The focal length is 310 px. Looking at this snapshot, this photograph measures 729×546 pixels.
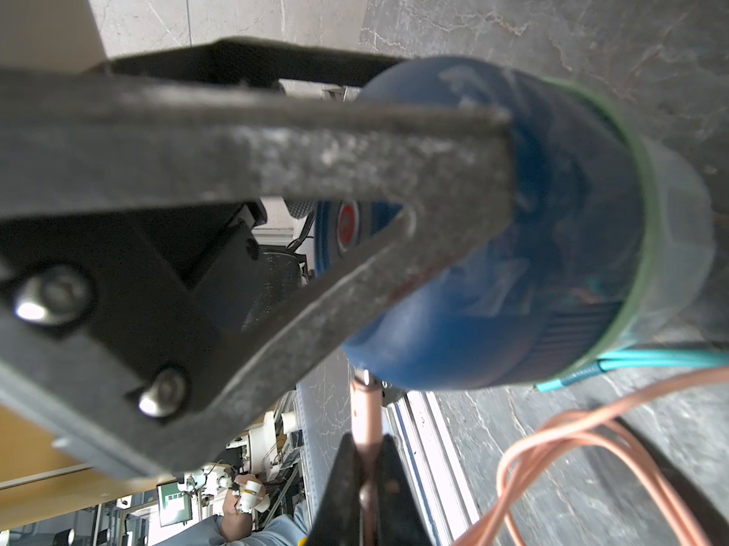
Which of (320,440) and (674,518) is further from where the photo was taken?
(320,440)

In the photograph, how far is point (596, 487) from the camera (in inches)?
5.21

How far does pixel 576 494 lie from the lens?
141mm

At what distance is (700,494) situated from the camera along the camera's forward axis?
0.335 ft

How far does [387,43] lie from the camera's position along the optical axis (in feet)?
0.947

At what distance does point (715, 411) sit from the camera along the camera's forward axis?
0.098 m

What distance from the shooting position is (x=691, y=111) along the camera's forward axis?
101 mm

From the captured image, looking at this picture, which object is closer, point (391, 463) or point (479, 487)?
point (391, 463)

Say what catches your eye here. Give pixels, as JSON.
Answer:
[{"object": "pink plug", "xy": [366, 401]}]

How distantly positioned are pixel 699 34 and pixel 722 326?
0.090 metres

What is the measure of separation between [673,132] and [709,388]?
0.083 meters

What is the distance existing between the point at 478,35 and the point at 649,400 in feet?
0.648

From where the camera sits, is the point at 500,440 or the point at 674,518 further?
the point at 500,440

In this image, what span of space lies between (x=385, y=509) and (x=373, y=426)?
0.018 metres

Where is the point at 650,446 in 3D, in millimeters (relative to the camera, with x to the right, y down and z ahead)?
(111, 62, 114)

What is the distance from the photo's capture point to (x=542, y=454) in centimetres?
14.3

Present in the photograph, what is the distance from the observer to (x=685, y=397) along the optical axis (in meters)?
0.105

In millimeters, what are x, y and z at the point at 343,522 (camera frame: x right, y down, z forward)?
(-4, 46, 60)
